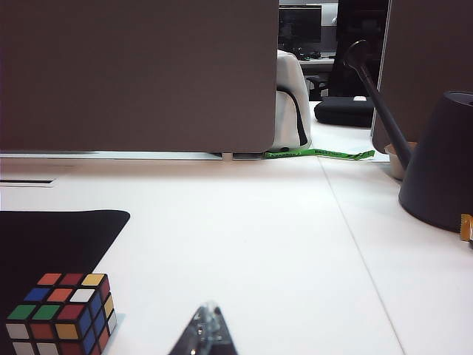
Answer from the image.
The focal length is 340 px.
> alignment move for the cube at pixel (63, 314)? [cm] A rough figure will do. It may not be in the frame, in which case answer "can't see it".
Left 13 cm; down 14 cm.
